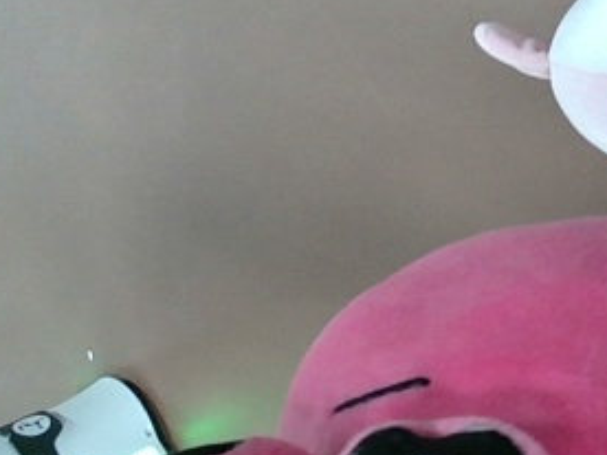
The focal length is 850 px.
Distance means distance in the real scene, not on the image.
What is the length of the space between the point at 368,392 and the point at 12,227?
41.37 inches

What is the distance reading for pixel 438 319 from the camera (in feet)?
0.66

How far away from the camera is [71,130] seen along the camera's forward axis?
3.340ft

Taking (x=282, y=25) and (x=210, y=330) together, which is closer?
(x=282, y=25)

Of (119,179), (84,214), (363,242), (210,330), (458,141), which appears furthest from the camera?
(84,214)

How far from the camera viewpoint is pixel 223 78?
80.7 centimetres

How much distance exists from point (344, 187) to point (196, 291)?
25.7cm

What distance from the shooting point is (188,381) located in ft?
3.16

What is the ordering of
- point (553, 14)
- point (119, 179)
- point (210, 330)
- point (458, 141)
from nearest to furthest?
1. point (553, 14)
2. point (458, 141)
3. point (210, 330)
4. point (119, 179)

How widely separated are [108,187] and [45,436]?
0.901ft

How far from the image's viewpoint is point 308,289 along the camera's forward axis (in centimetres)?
78.2

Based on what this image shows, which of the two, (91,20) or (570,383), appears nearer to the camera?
(570,383)

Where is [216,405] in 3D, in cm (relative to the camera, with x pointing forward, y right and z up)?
(93.2, -9.0, -19.1)

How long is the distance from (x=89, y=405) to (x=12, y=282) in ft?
0.93

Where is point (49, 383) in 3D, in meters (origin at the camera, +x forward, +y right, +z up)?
(1.209, -0.333, -0.211)

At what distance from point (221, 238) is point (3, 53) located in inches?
16.12

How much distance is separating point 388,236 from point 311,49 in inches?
6.51

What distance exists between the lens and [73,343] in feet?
3.71

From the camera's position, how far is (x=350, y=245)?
732mm

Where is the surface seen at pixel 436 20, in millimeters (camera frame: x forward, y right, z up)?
(617, 97, 149)

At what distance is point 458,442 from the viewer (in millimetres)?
158

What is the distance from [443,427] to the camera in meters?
0.17

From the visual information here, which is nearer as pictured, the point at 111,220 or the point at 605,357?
the point at 605,357
